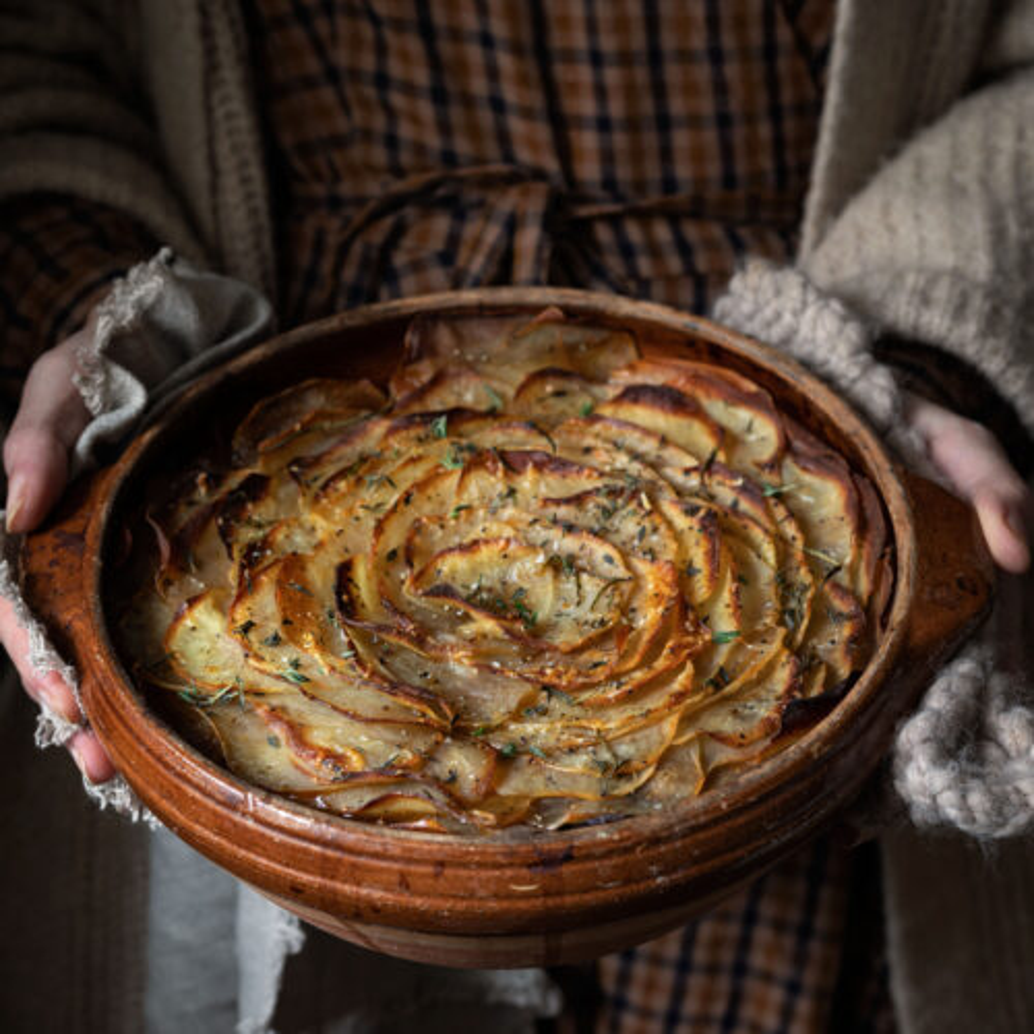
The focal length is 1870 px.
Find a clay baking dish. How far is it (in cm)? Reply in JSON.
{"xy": [503, 867], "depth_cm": 66.0}
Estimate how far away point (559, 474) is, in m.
0.820
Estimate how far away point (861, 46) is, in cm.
96.8
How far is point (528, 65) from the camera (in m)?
0.987
